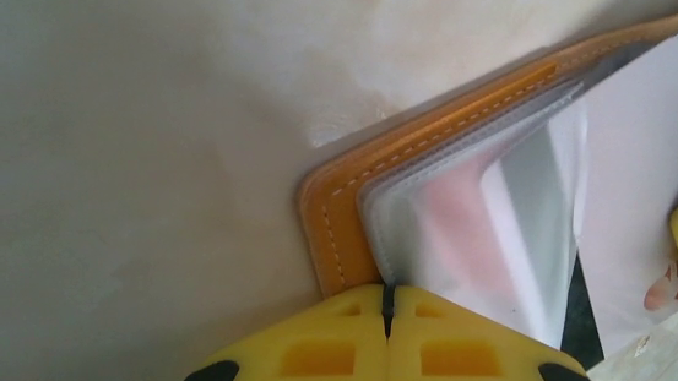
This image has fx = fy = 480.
<question>Quick one: lateral offset from the jaws to the small orange-brown leather-like card holder near 334,227?</question>
<answer>0.4 in left</answer>
<question>Estimate the distance from the camera to the small orange-brown leather-like card holder near 334,227.
1. 1.0 in
2. 0.6 in
3. 1.8 in
4. 3.1 in</question>
<answer>4</answer>
<question>Which direction, up or down in its own view, must the hand go to point right at the small orange-brown leather-like card holder near 334,227?
1. up
2. down</question>
<answer>1</answer>
